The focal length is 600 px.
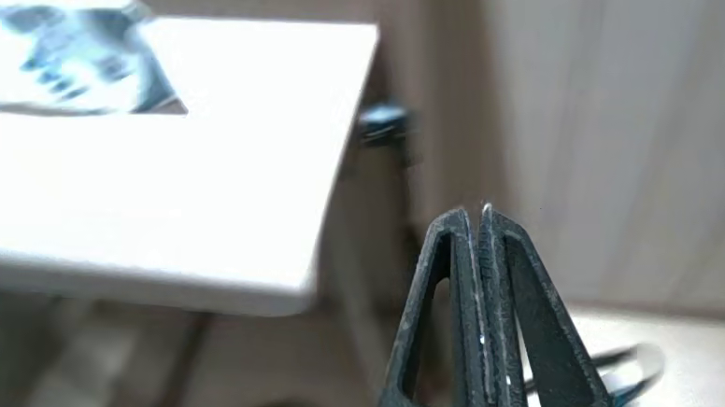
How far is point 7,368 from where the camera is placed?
1.225 m

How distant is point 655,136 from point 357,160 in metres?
0.456

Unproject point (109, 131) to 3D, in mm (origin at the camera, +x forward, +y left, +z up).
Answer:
(429, 168, 48)

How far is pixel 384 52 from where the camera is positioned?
46.3 cm

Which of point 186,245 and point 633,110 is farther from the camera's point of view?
point 633,110

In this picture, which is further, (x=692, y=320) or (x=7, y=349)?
(x=7, y=349)

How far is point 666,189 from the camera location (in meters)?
0.782

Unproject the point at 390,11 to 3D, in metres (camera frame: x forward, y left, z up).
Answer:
(0.440, -0.021, 0.137)

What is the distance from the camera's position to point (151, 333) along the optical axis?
1283mm

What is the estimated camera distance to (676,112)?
674 mm

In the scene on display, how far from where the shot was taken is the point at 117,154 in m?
0.415

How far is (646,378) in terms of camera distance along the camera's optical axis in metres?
0.995

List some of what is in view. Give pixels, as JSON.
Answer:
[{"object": "printed bag", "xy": [10, 50]}]

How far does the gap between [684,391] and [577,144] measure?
54.3 centimetres

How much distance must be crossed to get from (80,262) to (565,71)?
1.701ft

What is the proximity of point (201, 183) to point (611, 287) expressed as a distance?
32.52 inches

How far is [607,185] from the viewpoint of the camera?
2.623 feet
